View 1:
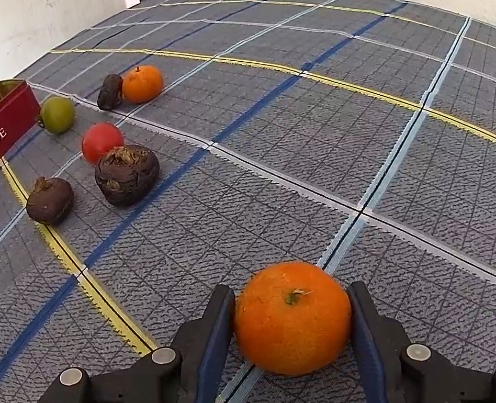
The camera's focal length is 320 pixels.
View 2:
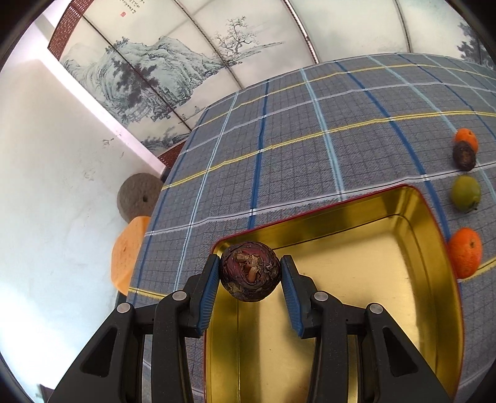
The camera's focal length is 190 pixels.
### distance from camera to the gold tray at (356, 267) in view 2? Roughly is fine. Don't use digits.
fourteen centimetres

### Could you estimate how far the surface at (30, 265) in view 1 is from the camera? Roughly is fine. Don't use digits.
seventeen centimetres

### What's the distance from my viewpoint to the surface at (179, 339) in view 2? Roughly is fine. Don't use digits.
five centimetres

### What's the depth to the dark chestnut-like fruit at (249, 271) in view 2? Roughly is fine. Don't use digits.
ten centimetres

